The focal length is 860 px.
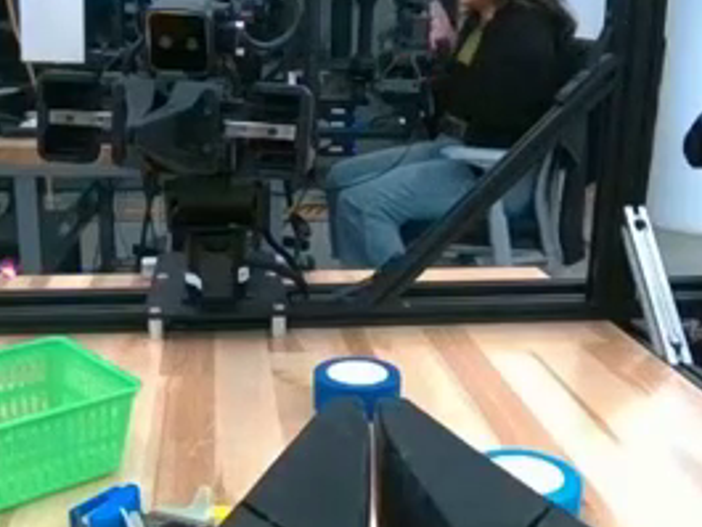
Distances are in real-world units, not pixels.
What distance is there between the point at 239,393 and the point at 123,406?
148 millimetres

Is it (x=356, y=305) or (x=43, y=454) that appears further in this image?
(x=356, y=305)

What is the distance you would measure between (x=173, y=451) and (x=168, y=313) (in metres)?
0.220

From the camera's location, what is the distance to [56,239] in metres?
2.218

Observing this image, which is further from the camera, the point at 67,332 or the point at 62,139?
the point at 67,332

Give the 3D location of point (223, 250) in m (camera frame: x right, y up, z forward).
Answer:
(-0.111, 0.011, 0.739)

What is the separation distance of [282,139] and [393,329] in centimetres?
24.8

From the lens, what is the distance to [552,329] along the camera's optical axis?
30.87 inches

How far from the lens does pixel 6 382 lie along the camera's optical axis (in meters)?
0.534

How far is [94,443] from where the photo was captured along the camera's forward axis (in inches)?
18.88

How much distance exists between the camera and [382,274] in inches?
30.70

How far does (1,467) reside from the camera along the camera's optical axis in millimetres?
441

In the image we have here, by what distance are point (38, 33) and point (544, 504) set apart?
7.412ft

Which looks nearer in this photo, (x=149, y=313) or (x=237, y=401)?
(x=237, y=401)

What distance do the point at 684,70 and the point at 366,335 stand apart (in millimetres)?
3737

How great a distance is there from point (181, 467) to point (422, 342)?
0.920ft

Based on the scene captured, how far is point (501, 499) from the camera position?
7.6 cm

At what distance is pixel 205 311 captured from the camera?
745mm

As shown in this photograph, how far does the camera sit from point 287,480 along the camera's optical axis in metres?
0.080

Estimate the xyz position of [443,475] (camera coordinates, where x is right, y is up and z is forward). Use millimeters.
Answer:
(9, -20, 82)

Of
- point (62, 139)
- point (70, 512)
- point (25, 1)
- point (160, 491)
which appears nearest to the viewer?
point (70, 512)

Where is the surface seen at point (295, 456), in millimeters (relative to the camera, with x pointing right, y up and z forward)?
(-6, -19, 85)

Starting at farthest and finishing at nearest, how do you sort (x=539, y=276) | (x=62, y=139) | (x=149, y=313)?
1. (x=539, y=276)
2. (x=149, y=313)
3. (x=62, y=139)
